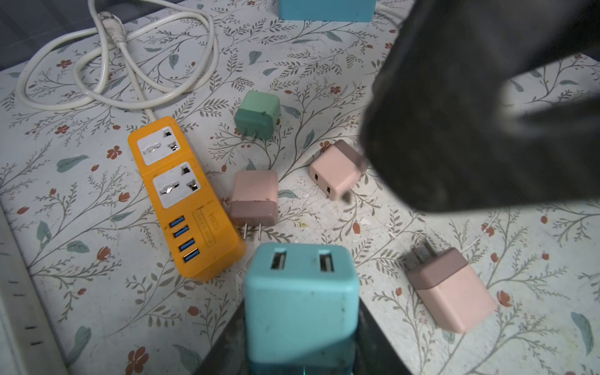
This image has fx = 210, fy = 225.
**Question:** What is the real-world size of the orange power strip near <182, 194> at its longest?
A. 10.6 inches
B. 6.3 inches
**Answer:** B

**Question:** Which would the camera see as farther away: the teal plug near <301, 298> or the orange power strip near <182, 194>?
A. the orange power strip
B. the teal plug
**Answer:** A

